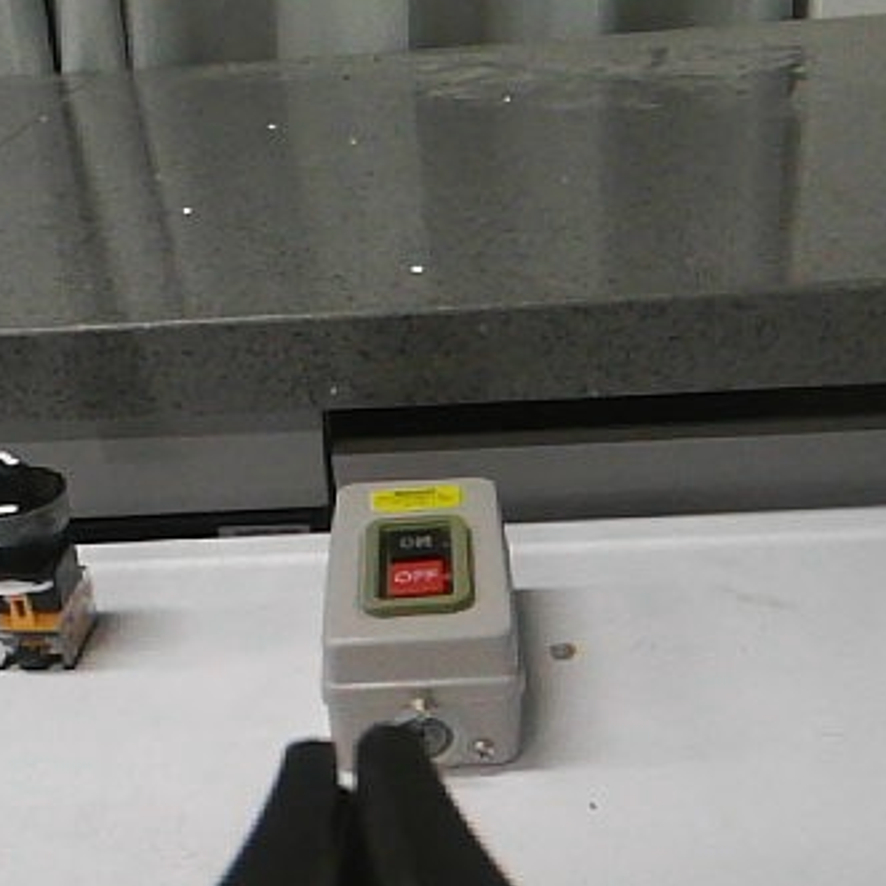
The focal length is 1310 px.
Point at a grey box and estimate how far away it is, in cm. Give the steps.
Position in the image: (425, 623)
Endpoints: (323, 625), (517, 621)
Span in the image = √((517 - 323)² + (625 - 621)²) = 194 px
Physical span ≈ 5.7 cm
Depth = focal length · physical span / span in the image = 1310 · 5.7 / 194 = 38.5 cm
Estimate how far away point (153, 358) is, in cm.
49.8
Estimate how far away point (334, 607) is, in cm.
39.6
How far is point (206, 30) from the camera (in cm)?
106.7
